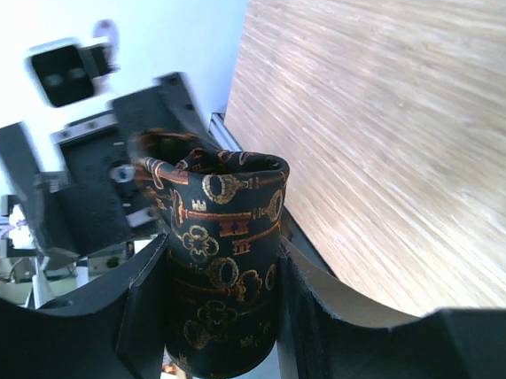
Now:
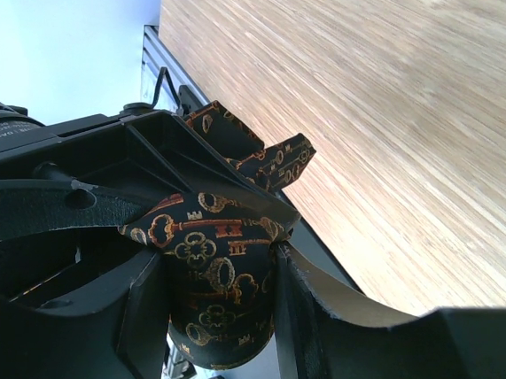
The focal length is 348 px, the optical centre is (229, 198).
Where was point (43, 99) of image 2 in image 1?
hidden
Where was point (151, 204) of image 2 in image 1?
moved
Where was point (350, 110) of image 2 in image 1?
[395, 200]
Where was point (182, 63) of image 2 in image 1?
[243, 146]
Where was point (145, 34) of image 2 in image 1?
[212, 119]
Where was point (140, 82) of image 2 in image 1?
hidden
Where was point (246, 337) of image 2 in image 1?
moved
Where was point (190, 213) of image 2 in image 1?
moved
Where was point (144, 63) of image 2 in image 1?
hidden
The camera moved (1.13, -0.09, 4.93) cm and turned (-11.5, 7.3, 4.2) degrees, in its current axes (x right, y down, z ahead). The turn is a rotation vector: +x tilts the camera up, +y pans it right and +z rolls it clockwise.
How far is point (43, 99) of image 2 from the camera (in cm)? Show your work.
Match in image 1: hidden, so can't triangulate
Depth ≈ 69.4 cm
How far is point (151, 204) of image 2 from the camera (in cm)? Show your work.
Match in image 1: it moved, so can't triangulate
Depth ≈ 12.4 cm
